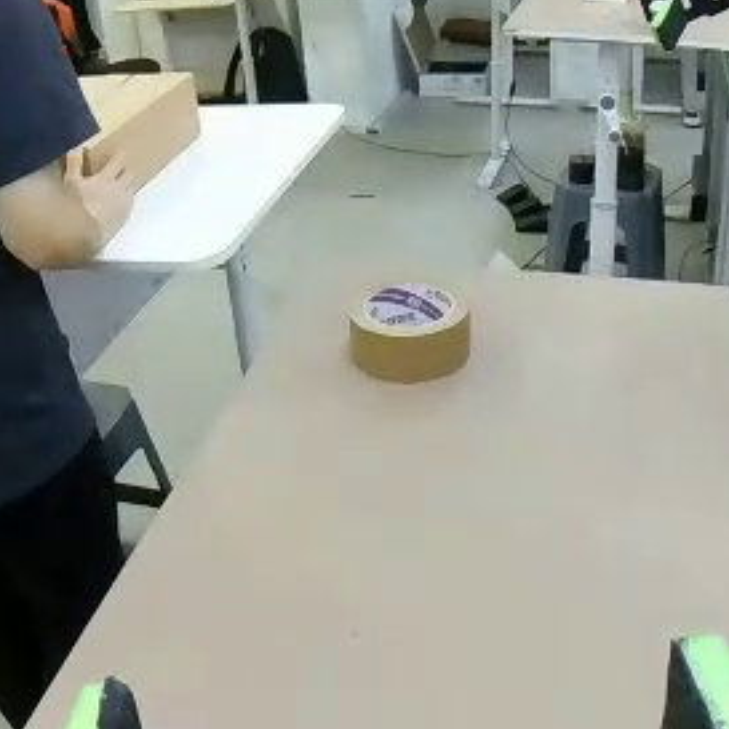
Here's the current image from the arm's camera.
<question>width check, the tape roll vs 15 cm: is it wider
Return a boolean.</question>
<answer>False</answer>
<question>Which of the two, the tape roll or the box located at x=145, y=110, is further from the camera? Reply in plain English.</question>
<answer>Looks like the box.</answer>
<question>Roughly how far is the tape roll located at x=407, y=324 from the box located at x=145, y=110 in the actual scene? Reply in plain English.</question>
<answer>approx 65.4 cm</answer>
